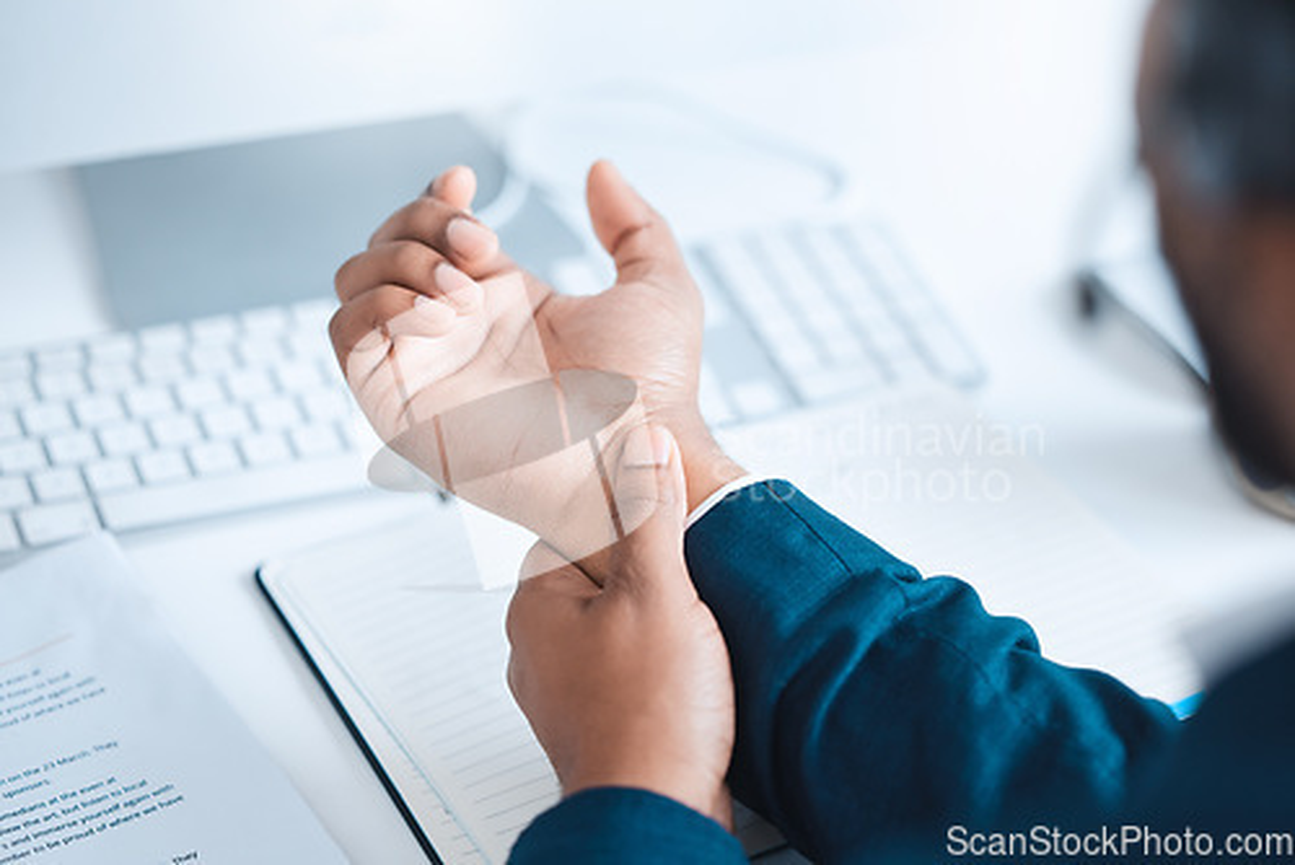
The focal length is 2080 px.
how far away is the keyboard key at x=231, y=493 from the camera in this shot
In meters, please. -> Approximately 0.776 meters
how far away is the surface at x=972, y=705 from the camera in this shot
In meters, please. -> Approximately 0.654 meters
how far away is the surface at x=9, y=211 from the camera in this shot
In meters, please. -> Approximately 0.895 meters
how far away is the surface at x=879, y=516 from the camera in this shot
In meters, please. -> Approximately 0.784 meters
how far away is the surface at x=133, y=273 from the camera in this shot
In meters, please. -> Approximately 0.861 meters
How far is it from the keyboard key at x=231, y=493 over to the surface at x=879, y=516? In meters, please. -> Approximately 0.243 meters
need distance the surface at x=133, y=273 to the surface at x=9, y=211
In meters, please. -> Approximately 0.077 meters
